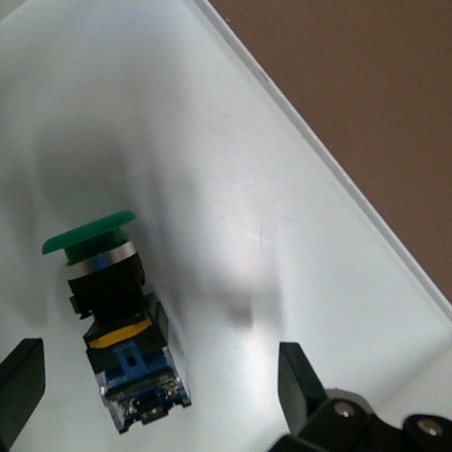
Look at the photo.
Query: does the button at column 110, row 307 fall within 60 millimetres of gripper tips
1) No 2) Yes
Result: 2
